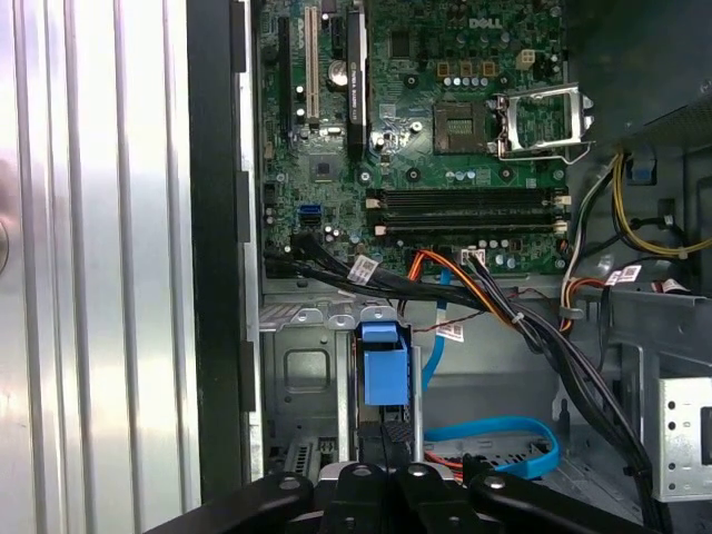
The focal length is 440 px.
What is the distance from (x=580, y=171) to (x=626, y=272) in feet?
0.381

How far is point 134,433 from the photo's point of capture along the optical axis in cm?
36.6

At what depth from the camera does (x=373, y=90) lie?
0.350m

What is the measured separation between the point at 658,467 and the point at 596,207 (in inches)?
8.64

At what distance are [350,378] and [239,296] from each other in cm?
6.9

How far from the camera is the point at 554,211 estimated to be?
0.344m

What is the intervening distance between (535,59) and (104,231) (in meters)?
0.378

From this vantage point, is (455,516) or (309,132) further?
(309,132)

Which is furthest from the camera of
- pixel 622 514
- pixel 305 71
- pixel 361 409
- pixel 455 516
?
pixel 305 71

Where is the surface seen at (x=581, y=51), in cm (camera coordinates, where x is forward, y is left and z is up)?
(34.1, -17.8, 17.2)

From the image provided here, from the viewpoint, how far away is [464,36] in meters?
0.349

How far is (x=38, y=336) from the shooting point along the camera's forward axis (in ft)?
1.184

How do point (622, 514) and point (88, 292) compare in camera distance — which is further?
point (88, 292)

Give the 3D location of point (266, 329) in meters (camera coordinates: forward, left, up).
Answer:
(0.209, 0.041, -0.027)

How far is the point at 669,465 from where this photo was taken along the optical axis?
8.39 inches

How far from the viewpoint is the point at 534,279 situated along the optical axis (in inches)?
14.21

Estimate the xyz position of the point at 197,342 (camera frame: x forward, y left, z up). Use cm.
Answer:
(19.2, 6.8, -3.0)

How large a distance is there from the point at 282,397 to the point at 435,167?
22.5 cm

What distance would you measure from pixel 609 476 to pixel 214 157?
13.20 inches

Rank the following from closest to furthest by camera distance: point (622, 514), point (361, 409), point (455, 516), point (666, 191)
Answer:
point (455, 516), point (361, 409), point (622, 514), point (666, 191)

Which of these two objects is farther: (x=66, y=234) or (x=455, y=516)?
(x=66, y=234)

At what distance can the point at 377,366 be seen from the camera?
0.694 ft

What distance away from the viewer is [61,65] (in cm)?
36.0
